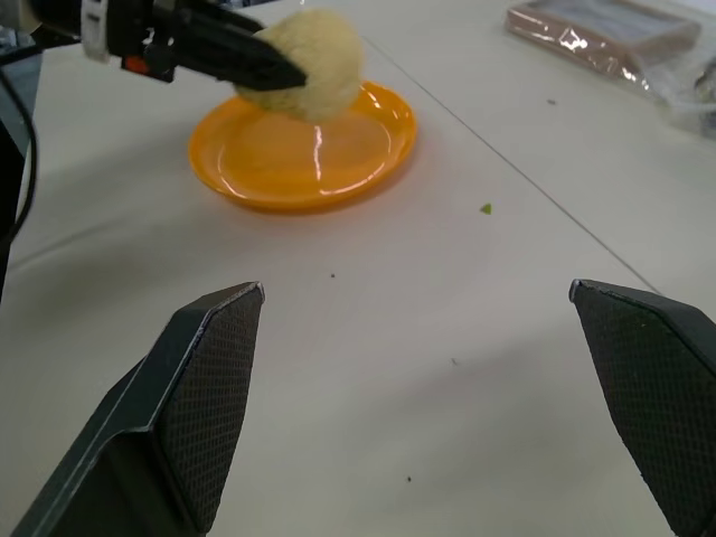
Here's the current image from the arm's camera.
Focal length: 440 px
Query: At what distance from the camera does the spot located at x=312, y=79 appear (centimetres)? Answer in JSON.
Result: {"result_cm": 30.1}
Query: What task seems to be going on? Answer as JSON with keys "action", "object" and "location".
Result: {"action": "picking up or placing", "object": "pale yellow rounded item", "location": "orange plate"}
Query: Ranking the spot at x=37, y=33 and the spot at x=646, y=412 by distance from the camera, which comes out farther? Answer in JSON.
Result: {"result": "spot at x=37, y=33"}
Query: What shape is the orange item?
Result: Round and shallow
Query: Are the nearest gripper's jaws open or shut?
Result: The nearest gripper's jaws are wide open.
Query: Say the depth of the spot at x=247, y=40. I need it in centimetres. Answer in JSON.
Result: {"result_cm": 27.4}
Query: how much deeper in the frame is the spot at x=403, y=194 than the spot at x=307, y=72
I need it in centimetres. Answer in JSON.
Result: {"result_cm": 5.7}
